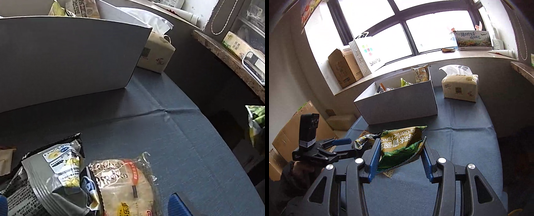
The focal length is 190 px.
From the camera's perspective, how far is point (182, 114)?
0.37 metres

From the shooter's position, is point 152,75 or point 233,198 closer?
point 233,198

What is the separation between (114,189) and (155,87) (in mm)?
275

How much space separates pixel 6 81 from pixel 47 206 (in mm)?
149

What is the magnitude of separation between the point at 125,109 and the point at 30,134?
0.495ft

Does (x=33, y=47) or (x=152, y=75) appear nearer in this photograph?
(x=33, y=47)

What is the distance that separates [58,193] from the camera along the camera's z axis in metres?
0.10

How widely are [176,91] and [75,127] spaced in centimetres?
27.6

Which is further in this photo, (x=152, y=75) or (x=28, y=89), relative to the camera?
(x=152, y=75)

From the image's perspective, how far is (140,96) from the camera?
34.9 centimetres

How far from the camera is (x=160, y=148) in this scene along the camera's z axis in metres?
0.27

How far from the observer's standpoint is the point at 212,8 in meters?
0.69

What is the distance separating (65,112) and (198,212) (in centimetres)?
20.5

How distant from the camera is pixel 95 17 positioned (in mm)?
333

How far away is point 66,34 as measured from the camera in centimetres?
19.6

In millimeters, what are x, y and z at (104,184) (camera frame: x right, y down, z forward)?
(-24, 70, 166)

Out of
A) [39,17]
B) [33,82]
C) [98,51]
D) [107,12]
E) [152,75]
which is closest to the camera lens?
[39,17]

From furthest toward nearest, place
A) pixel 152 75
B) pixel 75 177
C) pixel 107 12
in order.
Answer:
1. pixel 152 75
2. pixel 107 12
3. pixel 75 177

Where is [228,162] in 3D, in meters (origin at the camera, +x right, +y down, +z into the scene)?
(0.189, 0.092, 0.330)

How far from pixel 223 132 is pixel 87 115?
1256mm

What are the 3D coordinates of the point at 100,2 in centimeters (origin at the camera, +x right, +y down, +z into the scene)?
(-5.3, -21.6, 34.9)

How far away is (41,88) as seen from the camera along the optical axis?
222 mm

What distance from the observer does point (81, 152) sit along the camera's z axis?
0.503 feet
